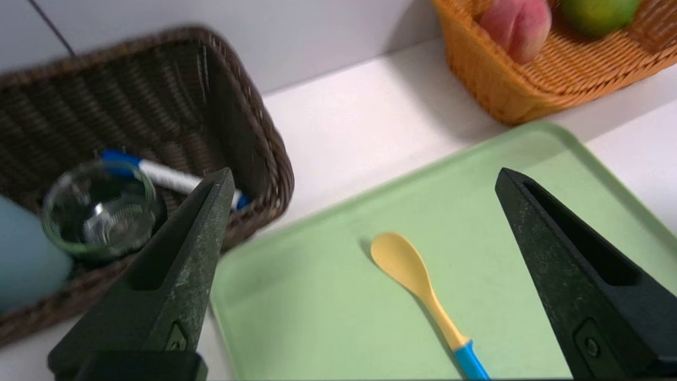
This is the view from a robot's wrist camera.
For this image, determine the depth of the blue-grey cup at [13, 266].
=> 0.225 metres
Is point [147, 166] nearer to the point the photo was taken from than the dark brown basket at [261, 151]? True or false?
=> false
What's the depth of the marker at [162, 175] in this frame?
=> 0.315 metres
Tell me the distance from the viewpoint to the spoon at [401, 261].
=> 0.292 metres
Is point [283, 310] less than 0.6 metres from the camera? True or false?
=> true
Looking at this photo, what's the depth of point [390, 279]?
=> 0.297 metres
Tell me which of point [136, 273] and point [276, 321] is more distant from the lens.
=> point [276, 321]
